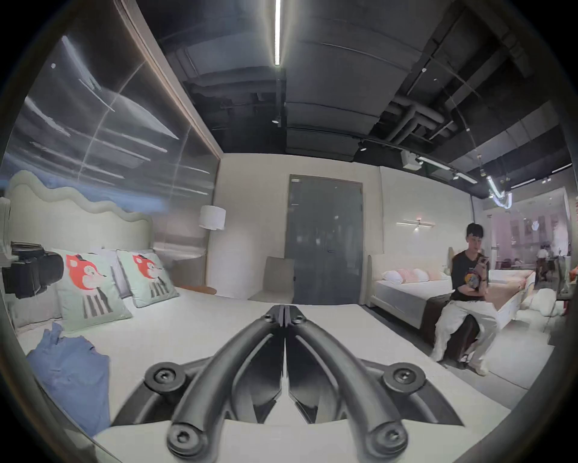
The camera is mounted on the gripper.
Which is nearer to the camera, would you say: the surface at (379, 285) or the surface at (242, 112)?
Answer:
The surface at (379, 285)
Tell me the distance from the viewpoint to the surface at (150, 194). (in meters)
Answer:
1.4 m
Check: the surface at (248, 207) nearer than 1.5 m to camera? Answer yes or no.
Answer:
No
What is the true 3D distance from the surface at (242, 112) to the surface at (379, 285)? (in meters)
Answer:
4.3 m
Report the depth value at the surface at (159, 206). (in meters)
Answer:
1.5 m
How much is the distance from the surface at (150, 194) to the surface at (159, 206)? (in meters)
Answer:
0.2 m
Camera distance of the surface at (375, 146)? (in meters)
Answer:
3.2 m
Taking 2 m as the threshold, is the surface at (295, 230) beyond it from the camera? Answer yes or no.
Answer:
Yes
